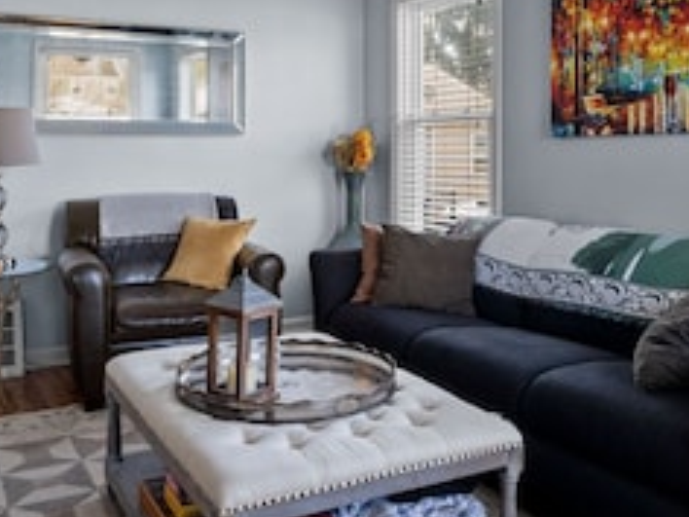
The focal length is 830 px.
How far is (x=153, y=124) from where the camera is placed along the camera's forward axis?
15.6ft

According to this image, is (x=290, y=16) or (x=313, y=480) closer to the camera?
(x=313, y=480)

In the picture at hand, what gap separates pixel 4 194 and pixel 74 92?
26.2 inches

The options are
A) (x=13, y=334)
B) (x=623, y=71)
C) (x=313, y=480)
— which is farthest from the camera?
(x=13, y=334)

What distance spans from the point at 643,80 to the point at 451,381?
1495 millimetres

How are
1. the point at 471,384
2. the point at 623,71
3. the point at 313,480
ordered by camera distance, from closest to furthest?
the point at 313,480
the point at 471,384
the point at 623,71

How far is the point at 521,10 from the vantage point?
4.00 m

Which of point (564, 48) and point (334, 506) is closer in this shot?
point (334, 506)

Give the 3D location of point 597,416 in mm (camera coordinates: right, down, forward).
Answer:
(708, 429, 2337)

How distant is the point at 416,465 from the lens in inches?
78.3

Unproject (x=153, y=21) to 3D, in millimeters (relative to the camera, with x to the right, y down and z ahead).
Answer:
(-1096, -1377, 4687)

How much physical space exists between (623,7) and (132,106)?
273 centimetres

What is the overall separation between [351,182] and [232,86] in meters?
0.96

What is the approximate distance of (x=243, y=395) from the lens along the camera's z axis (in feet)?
7.41

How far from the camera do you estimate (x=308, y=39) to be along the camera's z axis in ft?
16.9

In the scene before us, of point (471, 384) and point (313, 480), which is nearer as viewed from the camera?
point (313, 480)

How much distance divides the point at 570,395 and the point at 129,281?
104 inches

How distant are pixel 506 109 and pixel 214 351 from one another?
7.92 feet

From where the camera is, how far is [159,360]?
8.77 feet

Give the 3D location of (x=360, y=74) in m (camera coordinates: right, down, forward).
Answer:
(0.11, -1.23, 5.36)

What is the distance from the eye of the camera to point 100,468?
3130 mm

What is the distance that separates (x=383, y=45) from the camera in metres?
5.12

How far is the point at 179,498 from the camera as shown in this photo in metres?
2.27
